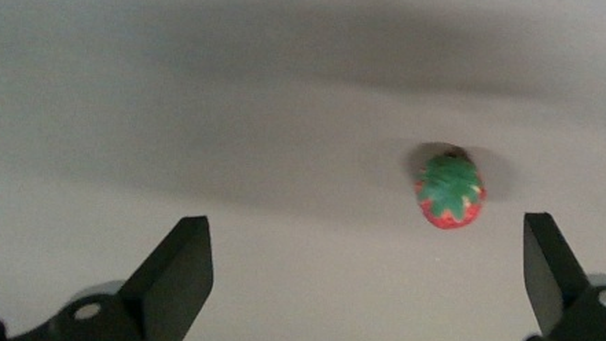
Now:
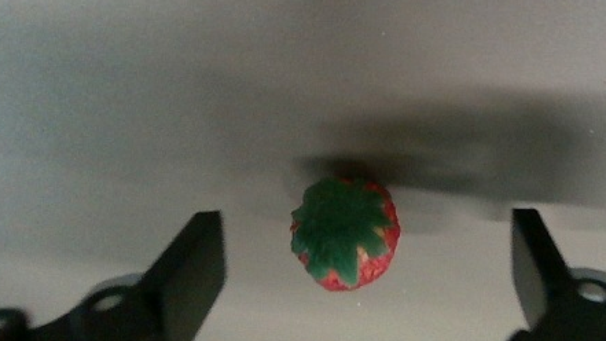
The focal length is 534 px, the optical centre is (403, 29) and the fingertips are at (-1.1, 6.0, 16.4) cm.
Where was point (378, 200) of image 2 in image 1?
[473, 169]
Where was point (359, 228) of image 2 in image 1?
[463, 185]
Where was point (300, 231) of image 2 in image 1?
[427, 183]
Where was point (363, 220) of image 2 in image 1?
[465, 180]
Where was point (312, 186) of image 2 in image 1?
[432, 157]
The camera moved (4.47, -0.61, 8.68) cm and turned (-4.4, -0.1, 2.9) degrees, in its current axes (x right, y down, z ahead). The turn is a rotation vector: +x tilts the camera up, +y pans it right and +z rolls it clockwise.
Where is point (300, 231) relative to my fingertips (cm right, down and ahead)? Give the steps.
Match in image 1: (427, 183)
Lens distortion: small
Without the rotation = (427, 183) rotated by (4.4, 0.1, -2.9) degrees = (434, 138)
Shift in x = 434 - 300 = 134 px
Pixels from centre = 434 - 403 = 31 px
Depth = (focal length * move right - pixels from centre * move ahead) / shift = (534 * 4.47 - 31 * 8.68) / 134 = (2386.98 - 269.08) / 134 = 2117.9 / 134 = 15.8 cm
Right of the camera = (x - centre x) * depth / focal length = (300 - 403) * 15.8 / 534 = -3.0 cm
Down from the camera = (y - centre y) * depth / focal length = (231 - 29) * 15.8 / 534 = 6.0 cm
Offset = (right, down, depth) - fingertips = (-3.0, 6.0, 15.8) - (-1.1, 6.0, 16.4) = (-1.9, 0.0, -0.6) cm
Would the fingertips close on that exact spot? yes
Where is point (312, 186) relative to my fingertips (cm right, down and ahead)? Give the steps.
Match in image 1: (432, 157)
Lens distortion: small
Without the rotation = (432, 157) rotated by (4.4, 0.1, -2.9) degrees = (438, 113)
Shift in x = 438 - 312 = 126 px
Pixels from centre = 438 - 403 = 35 px
Depth = (focal length * move right - pixels from centre * move ahead) / shift = (534 * 4.47 - 35 * 8.68) / 126 = (2386.98 - 303.8) / 126 = 2083.18 / 126 = 16.5 cm
Right of the camera = (x - centre x) * depth / focal length = (312 - 403) * 16.5 / 534 = -2.8 cm
Down from the camera = (y - centre y) * depth / focal length = (186 - 29) * 16.5 / 534 = 4.9 cm
Offset = (right, down, depth) - fingertips = (-2.8, 4.9, 16.5) - (-1.1, 6.0, 16.4) = (-1.7, -1.1, 0.1) cm
Would the fingertips close on that exact spot? maybe
